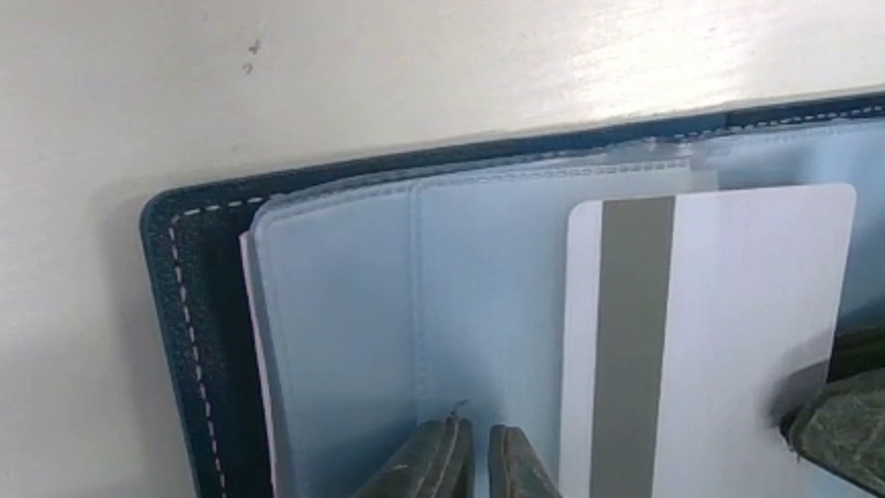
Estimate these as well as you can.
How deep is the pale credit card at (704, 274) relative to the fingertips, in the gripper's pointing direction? 27 millimeters
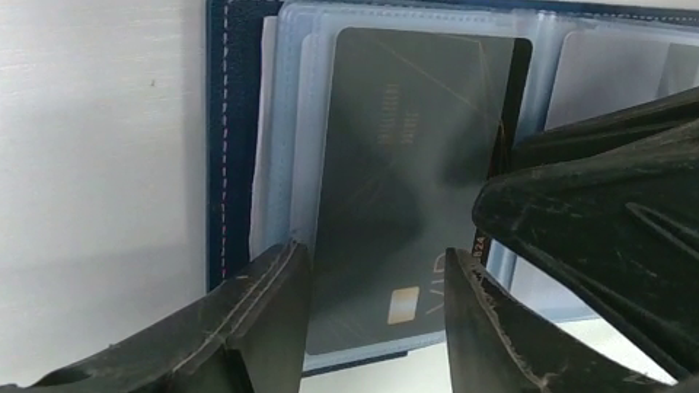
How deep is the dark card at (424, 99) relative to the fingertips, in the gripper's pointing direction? 34 millimeters
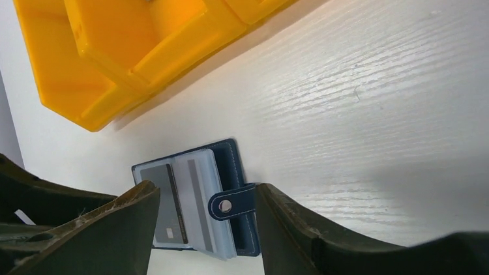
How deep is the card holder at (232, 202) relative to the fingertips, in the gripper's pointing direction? 29 millimeters
